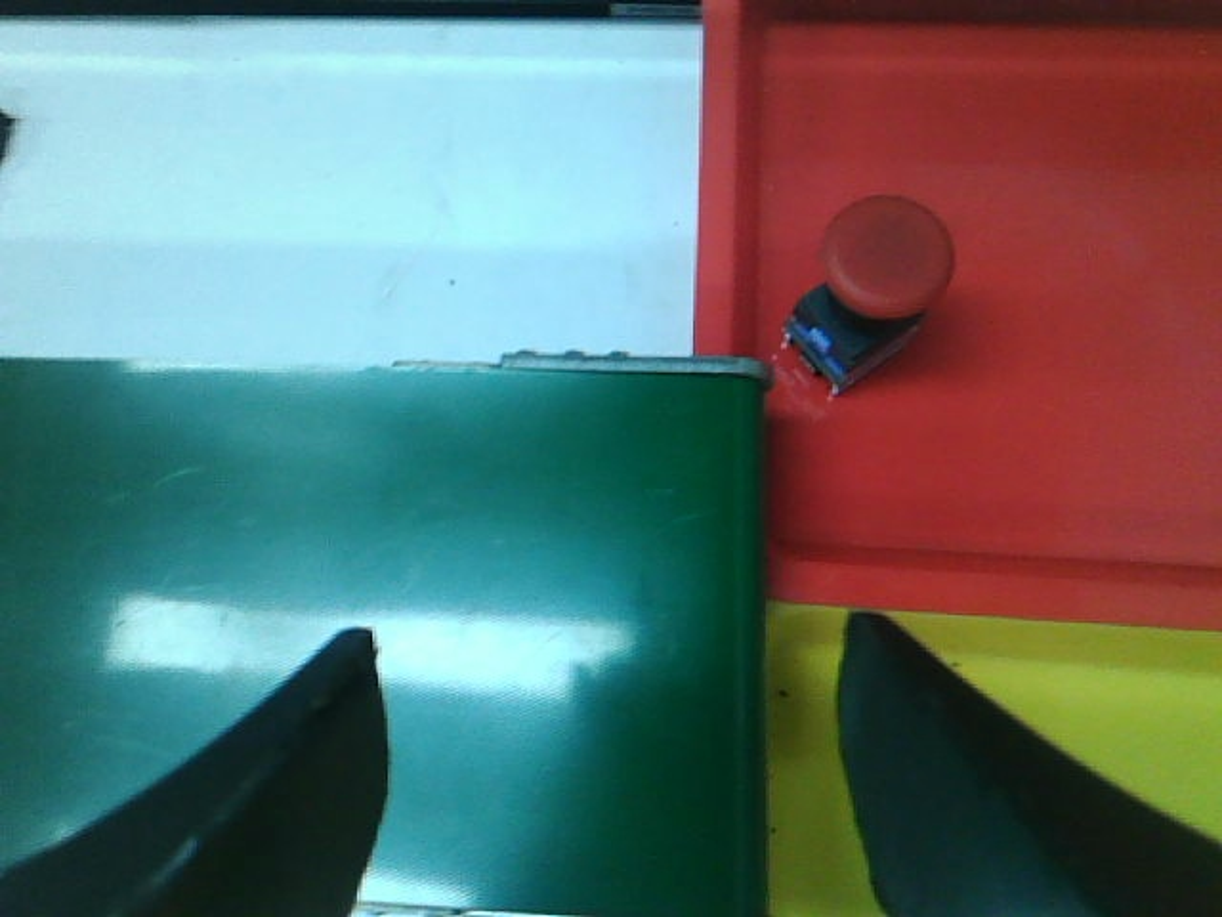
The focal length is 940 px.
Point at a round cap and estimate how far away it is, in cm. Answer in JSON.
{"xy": [888, 253], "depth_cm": 27.5}
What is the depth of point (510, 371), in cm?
27.9
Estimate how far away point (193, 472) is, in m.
0.277
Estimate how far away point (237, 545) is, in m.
0.271
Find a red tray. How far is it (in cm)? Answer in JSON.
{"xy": [1024, 467], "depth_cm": 32.8}
